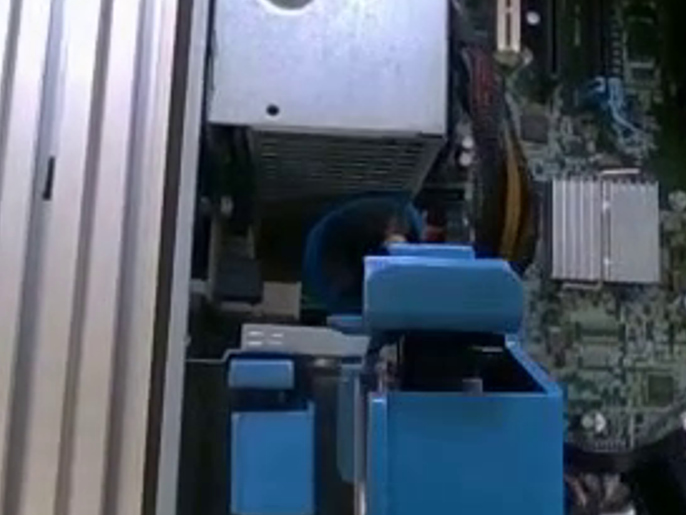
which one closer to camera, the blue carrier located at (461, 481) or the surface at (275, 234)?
It's the blue carrier located at (461, 481).
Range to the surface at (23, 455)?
It's about 40.6 cm away.
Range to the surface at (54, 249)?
That's 42.2 cm.
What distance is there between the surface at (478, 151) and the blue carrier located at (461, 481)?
Straight line: 23.2 cm.
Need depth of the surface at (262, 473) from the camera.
Depth: 25.0 cm.
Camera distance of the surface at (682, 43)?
Looks like 39.7 cm.
